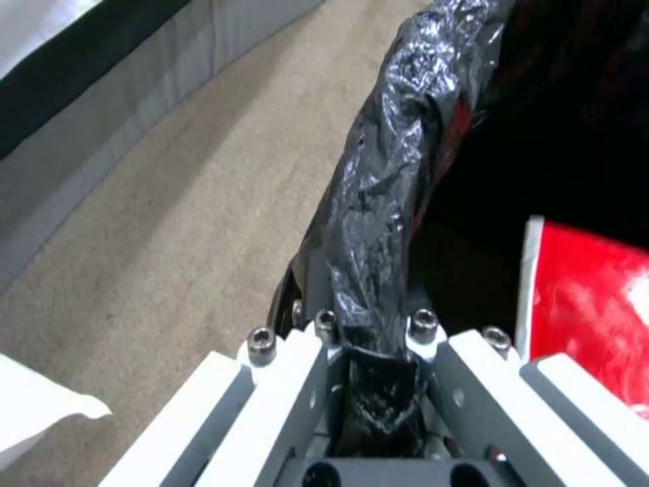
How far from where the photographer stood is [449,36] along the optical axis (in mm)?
123

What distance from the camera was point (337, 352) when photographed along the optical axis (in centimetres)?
9.2

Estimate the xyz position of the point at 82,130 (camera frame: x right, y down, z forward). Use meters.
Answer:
(-0.363, -0.126, 0.492)

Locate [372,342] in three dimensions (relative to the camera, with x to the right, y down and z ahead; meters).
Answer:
(0.013, 0.020, 0.090)

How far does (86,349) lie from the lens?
43.4 centimetres

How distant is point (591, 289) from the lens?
15.6 cm

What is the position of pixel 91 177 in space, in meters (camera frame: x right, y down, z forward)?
(-0.380, -0.079, 0.534)

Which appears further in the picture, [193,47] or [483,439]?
[193,47]

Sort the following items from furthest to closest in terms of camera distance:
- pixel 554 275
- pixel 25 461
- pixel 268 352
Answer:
1. pixel 25 461
2. pixel 554 275
3. pixel 268 352

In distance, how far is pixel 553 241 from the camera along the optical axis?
0.17 metres

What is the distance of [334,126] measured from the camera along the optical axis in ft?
2.38

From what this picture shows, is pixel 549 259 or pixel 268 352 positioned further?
pixel 549 259

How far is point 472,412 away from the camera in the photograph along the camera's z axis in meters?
0.08

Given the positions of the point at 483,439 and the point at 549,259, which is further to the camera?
the point at 549,259

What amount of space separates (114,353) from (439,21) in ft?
1.59

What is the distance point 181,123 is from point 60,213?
0.24 meters

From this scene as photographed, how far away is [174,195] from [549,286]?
1.824 feet

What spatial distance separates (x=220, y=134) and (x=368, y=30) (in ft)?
1.75

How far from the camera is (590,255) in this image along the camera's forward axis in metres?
0.16

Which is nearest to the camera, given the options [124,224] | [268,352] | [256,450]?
[256,450]

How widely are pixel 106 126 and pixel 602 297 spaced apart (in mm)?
635

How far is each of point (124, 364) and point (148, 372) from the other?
3.3cm

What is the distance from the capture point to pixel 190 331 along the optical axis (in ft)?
1.55
